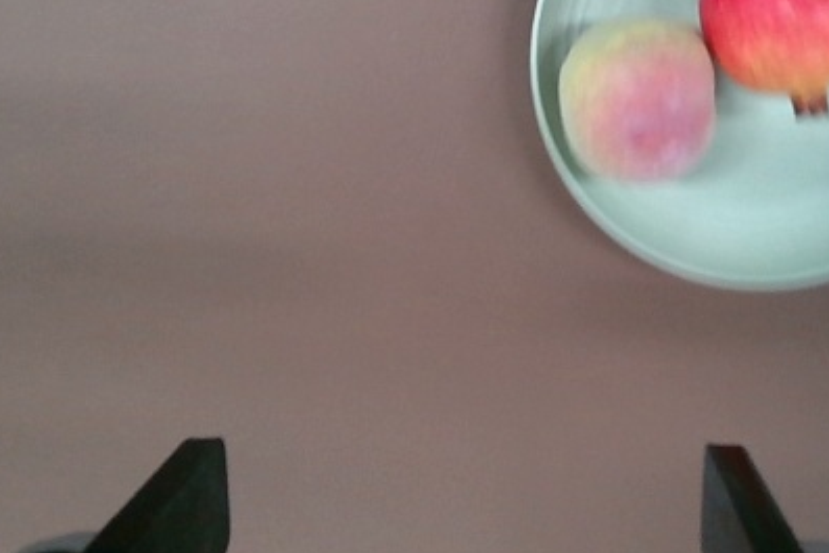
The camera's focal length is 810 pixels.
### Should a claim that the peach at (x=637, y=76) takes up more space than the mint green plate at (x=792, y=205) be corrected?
yes

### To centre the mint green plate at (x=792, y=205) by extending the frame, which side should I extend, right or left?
right

